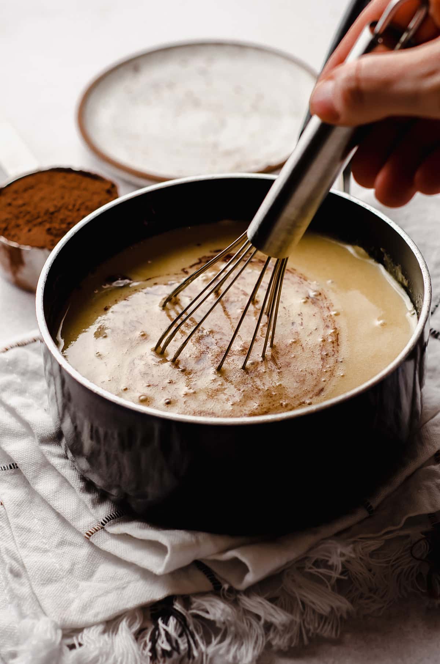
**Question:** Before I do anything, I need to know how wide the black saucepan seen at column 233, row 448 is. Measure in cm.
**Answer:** 17.7 centimeters

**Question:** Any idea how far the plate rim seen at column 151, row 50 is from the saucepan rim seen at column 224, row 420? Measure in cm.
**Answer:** 43.8 centimeters

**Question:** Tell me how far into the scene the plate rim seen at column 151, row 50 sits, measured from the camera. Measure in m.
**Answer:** 0.805 meters

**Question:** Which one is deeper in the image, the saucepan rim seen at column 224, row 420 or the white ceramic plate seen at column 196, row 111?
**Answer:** The white ceramic plate

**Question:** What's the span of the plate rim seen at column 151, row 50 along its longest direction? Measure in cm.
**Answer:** 15.3 centimeters

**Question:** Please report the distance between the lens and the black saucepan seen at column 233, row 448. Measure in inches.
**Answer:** 17.8 inches

